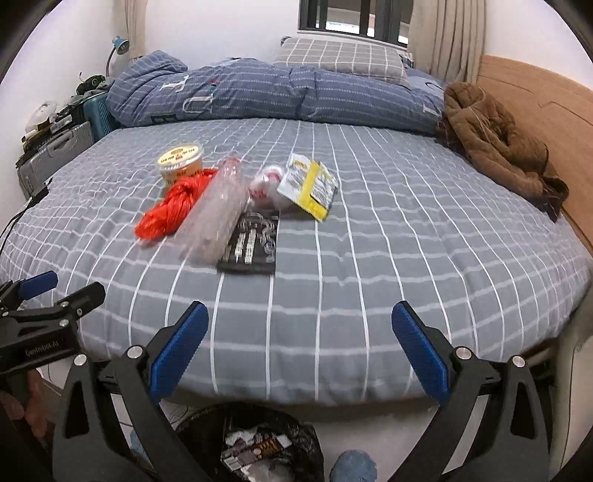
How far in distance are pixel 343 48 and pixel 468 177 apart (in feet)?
2.787

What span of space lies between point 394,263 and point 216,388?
0.766 ft

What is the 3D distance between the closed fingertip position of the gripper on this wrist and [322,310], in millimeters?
81

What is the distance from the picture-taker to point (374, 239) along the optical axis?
0.933ft

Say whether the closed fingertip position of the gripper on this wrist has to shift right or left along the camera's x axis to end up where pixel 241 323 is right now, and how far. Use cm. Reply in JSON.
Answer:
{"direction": "left", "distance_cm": 5.4}

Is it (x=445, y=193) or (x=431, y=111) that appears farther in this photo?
(x=431, y=111)

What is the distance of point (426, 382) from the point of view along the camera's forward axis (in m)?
0.065

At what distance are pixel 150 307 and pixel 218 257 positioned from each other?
0.091 meters

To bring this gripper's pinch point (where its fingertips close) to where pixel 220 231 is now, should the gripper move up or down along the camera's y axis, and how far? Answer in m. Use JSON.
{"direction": "up", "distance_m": 0.047}

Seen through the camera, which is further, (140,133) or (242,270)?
(140,133)

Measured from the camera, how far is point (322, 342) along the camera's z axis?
0.186m

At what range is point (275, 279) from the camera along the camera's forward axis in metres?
0.221

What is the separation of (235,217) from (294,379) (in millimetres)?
182

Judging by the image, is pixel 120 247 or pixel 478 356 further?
pixel 120 247

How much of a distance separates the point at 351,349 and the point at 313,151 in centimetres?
45.8

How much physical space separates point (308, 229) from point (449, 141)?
0.819m

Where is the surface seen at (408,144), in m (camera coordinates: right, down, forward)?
(0.371, -0.338, 0.681)

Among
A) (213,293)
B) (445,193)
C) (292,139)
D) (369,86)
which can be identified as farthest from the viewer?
(369,86)

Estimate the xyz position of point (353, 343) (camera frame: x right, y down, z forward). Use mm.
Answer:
(47, 91, 188)

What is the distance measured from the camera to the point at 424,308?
21.2cm

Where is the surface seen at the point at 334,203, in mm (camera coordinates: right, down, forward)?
(50, -59, 342)

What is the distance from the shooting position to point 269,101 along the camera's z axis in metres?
0.724

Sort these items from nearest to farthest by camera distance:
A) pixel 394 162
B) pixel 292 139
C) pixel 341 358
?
pixel 341 358 → pixel 394 162 → pixel 292 139

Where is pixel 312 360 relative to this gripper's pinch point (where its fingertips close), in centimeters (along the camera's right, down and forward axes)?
(0.8, 6.6, 5.0)

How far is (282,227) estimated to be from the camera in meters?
0.287

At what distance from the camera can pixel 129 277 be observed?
20.5 cm

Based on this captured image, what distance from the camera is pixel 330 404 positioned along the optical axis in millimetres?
190
